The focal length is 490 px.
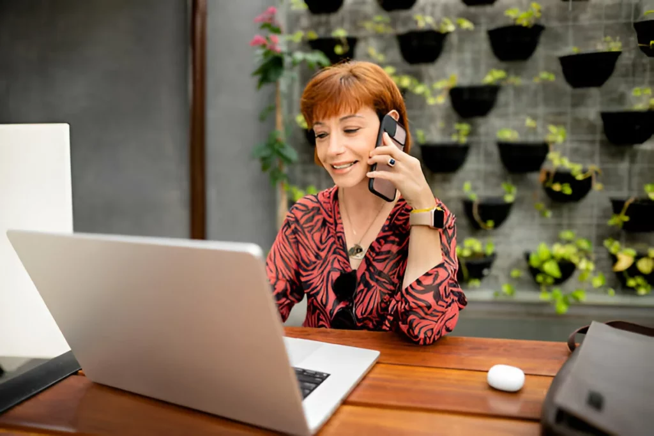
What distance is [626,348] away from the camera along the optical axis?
65cm

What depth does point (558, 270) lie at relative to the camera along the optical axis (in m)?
2.40

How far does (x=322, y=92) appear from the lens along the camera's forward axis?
1.20 m

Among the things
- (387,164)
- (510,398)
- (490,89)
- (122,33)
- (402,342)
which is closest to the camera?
(510,398)

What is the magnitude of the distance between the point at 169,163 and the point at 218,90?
0.53 metres

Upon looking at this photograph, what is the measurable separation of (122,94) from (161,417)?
2.69 m

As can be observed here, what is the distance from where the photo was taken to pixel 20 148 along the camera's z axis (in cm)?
76

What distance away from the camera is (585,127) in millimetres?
2438

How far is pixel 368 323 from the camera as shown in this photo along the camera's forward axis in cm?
121

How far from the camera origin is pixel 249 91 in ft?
9.13

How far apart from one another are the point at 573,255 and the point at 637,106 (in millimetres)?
768

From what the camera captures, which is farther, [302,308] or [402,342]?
[302,308]

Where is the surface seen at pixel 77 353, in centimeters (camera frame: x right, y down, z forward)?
(-37, 20, 73)

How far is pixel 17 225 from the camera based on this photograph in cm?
76

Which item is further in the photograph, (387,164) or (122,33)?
(122,33)

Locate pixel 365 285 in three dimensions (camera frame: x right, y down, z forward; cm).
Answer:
(9, 17, 122)

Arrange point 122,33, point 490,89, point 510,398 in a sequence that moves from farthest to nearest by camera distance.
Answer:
1. point 122,33
2. point 490,89
3. point 510,398

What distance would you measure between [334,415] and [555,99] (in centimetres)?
230

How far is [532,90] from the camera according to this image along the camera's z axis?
2475mm

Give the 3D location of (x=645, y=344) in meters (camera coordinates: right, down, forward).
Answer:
(0.43, 0.17, 0.67)

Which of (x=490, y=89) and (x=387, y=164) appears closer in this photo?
(x=387, y=164)

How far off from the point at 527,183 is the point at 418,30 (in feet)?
3.12

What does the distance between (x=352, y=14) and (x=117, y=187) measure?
1.72 metres
